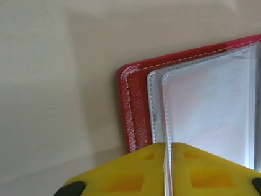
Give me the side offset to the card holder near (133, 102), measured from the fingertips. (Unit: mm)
left by 15 mm
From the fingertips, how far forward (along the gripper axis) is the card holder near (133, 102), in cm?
1.8 cm
